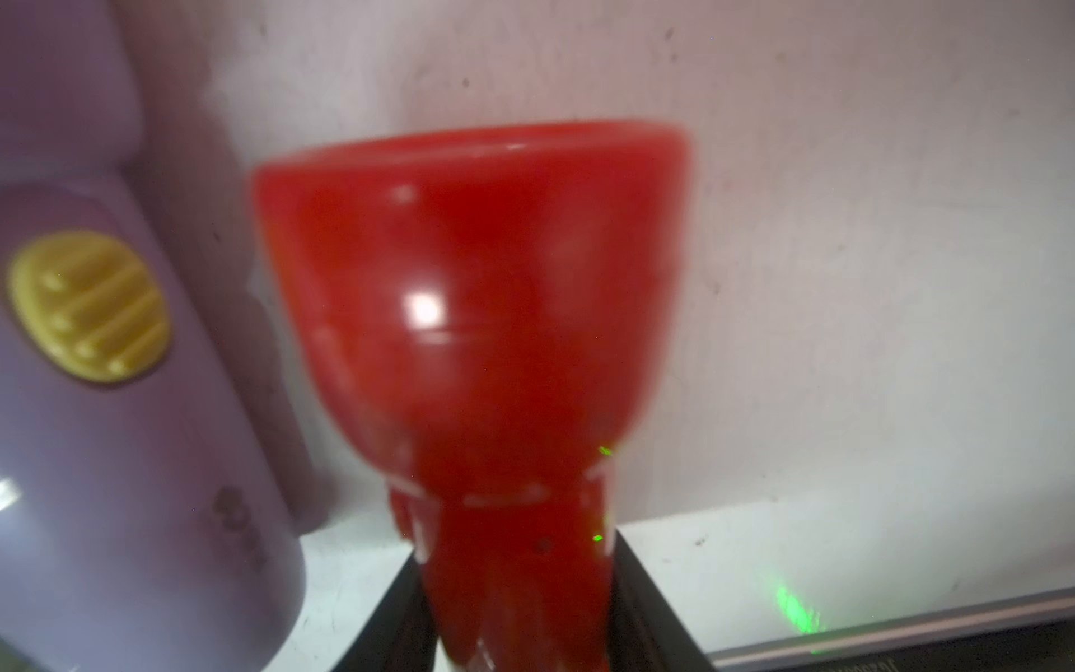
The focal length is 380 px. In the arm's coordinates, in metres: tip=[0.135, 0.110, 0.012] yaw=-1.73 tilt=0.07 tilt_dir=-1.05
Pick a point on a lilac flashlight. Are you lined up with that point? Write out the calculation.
Lilac flashlight: at (116, 408)
Where the gripper would land: (524, 529)
Offset right in the image ≈ -0.053 m
Offset up in the image ≈ 0.058 m
Image right, in the arm's axes = (cos(yaw), sin(yaw)) = (cos(-1.73), sin(-1.73)) = (-0.159, -0.987)
Image up, in the arm's axes = (-sin(yaw), cos(yaw)) = (0.987, -0.159)
Move = offset right × image right + offset up × image up = -0.053 × (-0.159, -0.987) + 0.058 × (0.987, -0.159) = (0.066, 0.043) m
New position = tip + move = (0.135, 0.110) + (0.066, 0.043) = (0.201, 0.153) m
Distance to move = √(0.066² + 0.043²) = 0.079 m
Lined up (within 0.02 m)? 0.079 ≥ 0.02, so no
